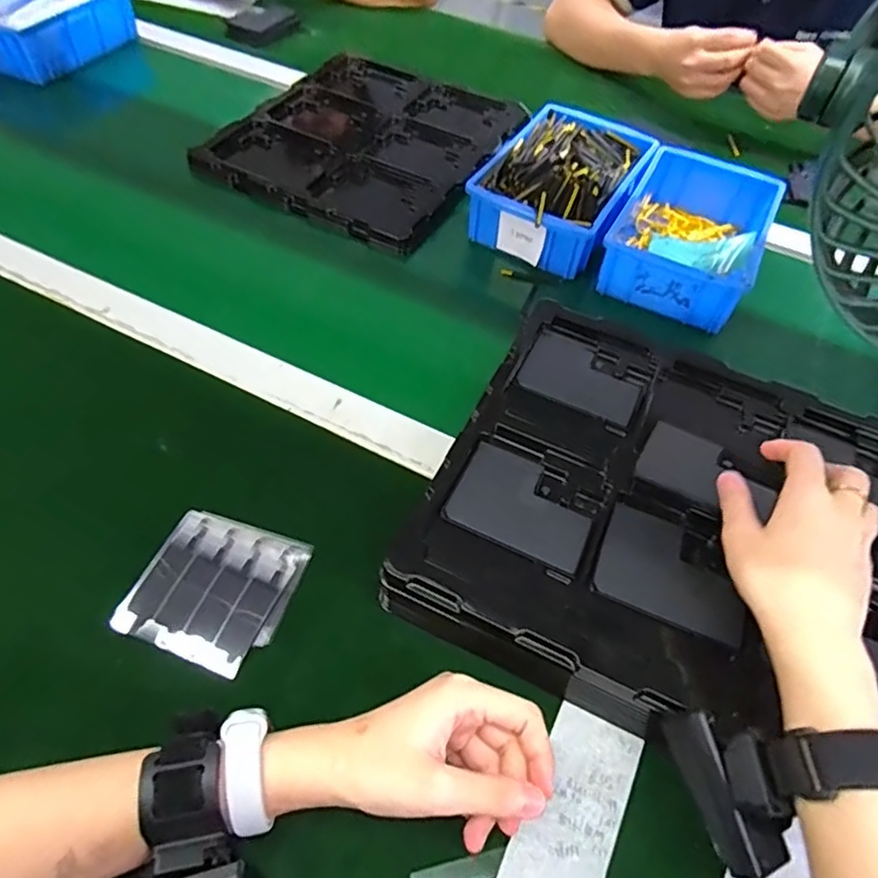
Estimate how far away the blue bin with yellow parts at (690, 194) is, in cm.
62.4
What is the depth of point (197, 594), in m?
0.399
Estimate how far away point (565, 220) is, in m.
0.622
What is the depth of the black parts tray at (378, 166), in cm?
73.1
